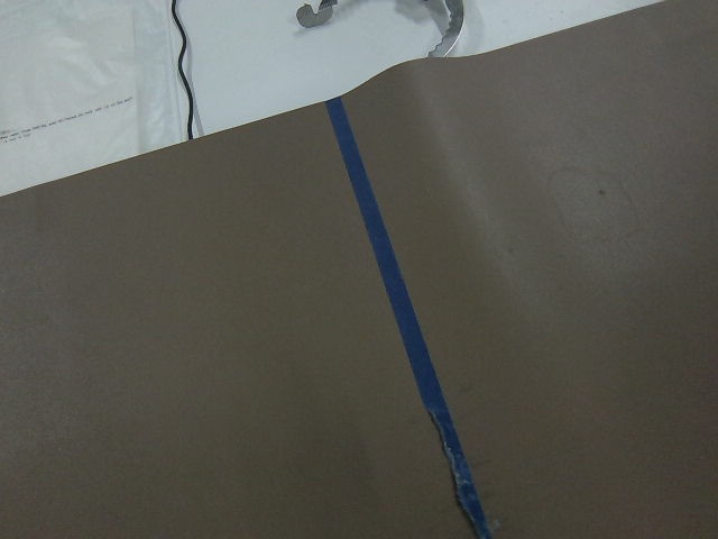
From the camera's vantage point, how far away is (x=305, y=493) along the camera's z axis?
236mm

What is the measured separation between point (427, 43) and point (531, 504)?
0.40 meters

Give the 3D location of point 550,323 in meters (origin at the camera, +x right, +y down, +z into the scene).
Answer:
(0.093, 0.025, 0.254)

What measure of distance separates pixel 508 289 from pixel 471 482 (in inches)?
3.71

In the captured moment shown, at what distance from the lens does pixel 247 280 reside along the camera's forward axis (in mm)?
284

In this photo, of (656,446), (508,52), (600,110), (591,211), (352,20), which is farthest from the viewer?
(352,20)

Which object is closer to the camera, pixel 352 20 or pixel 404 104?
pixel 404 104

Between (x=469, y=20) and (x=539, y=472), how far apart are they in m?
0.41

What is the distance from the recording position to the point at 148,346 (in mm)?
275

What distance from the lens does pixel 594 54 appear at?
1.043ft

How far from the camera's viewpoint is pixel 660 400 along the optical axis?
23.4 centimetres

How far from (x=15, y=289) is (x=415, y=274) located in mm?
228

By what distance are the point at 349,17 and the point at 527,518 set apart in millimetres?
454

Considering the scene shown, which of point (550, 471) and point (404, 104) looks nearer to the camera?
point (550, 471)

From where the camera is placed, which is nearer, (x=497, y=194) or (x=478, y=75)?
(x=497, y=194)

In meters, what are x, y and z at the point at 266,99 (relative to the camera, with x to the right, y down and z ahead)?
(-0.084, -0.157, 0.473)

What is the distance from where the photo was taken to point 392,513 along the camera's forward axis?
0.749 ft

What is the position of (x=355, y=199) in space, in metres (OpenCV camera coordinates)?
(-0.003, -0.042, 0.296)

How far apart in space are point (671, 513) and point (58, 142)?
0.53m

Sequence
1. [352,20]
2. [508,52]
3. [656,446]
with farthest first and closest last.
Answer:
1. [352,20]
2. [508,52]
3. [656,446]

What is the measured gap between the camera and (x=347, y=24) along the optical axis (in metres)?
0.50

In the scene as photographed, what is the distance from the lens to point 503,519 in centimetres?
22.2

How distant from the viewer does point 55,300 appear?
11.51 inches
